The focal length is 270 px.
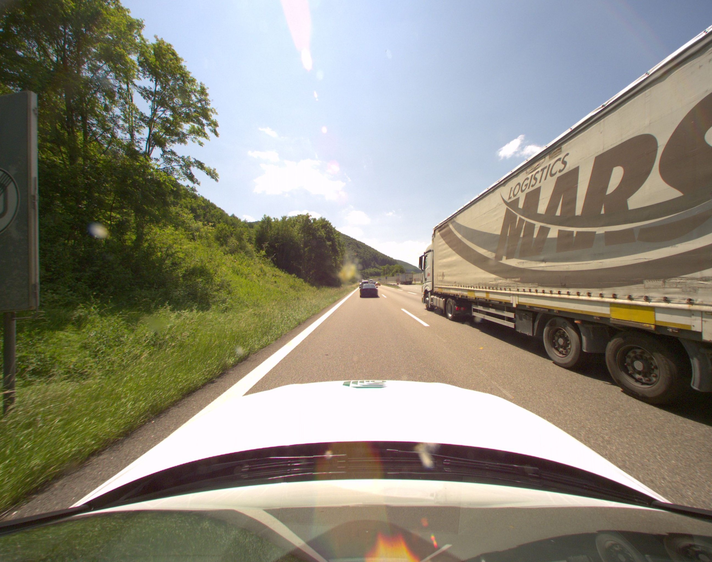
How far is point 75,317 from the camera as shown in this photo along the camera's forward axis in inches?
247

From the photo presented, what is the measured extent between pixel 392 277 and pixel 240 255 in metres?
35.9

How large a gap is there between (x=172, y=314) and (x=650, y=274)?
33.8 feet

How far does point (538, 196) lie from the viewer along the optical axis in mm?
5153

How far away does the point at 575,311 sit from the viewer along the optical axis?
432 cm

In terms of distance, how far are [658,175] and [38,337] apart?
33.5 feet

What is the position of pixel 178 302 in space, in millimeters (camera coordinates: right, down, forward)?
(-6769, 847, 9884)

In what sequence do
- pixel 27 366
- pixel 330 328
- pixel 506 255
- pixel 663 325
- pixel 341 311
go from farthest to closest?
pixel 341 311
pixel 330 328
pixel 506 255
pixel 27 366
pixel 663 325

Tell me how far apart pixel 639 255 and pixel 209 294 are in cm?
1286

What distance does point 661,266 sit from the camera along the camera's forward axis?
3.04 metres

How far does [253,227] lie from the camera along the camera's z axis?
46.4m

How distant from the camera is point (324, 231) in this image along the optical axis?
161ft

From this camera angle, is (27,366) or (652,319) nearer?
(652,319)

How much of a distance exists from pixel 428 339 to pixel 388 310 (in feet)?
24.5

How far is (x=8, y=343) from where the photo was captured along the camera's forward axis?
4332 mm

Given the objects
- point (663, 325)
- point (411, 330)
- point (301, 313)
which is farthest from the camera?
point (301, 313)

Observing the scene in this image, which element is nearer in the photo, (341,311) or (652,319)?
(652,319)

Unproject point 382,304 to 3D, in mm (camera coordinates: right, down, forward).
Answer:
(1510, 1717, 18499)

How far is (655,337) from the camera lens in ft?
10.4

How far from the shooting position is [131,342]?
247 inches

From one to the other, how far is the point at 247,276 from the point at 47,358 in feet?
54.4

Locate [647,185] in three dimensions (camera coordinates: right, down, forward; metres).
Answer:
(3.44, -1.12, 3.19)

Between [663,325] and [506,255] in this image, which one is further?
[506,255]
